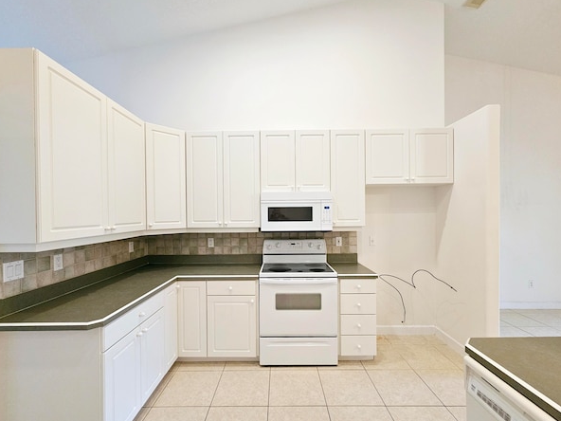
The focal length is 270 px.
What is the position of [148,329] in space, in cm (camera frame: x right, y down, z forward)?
(-101, 91, 206)

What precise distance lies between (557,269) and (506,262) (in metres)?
0.71

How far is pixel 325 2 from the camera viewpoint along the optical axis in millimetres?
3175

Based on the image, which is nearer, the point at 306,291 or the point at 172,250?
the point at 306,291

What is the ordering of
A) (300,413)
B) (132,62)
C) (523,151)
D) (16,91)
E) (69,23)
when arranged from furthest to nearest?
(523,151) > (132,62) > (69,23) > (300,413) > (16,91)

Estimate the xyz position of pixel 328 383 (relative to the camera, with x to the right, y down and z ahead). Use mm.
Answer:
(418, 1512, 2352)

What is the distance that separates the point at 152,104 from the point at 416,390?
156 inches

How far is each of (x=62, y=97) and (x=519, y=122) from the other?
18.1 feet

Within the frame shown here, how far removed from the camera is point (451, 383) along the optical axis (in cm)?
235

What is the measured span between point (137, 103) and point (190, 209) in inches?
58.2

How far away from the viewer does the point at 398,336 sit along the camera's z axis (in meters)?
3.26

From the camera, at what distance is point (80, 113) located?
177cm

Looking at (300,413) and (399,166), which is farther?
(399,166)

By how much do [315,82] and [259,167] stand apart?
4.18 feet

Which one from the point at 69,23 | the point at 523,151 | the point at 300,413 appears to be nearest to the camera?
the point at 300,413

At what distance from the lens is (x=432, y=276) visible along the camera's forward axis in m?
3.27

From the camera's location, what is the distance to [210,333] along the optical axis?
2.63 metres

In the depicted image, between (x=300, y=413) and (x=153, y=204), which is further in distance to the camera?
(x=153, y=204)

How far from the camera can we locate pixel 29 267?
1.77m

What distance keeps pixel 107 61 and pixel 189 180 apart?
5.85 feet

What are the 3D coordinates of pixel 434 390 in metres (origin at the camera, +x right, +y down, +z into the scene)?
(1.29, 1.51, 2.27)

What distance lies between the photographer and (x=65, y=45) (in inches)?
110

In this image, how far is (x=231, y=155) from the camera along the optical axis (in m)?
2.93
